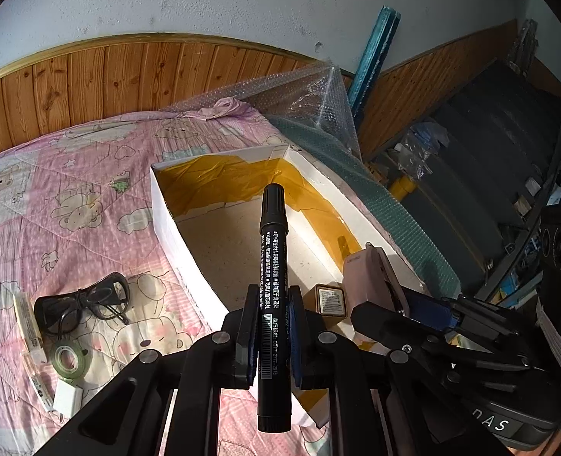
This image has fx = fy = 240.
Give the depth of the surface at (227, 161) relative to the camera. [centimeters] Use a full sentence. In camera coordinates, the surface at (227, 161) has a depth of 31 centimeters.
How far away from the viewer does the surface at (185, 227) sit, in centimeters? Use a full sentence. The camera is separated from the surface at (185, 227) by 34 centimeters.
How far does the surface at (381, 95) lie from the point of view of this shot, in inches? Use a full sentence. The surface at (381, 95) lies at roughly 38 inches from the camera.
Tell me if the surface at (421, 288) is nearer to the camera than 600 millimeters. Yes.
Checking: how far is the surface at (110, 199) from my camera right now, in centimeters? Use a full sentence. The estimated depth of the surface at (110, 199) from the camera is 32 centimeters.
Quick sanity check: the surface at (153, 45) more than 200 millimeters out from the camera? Yes.
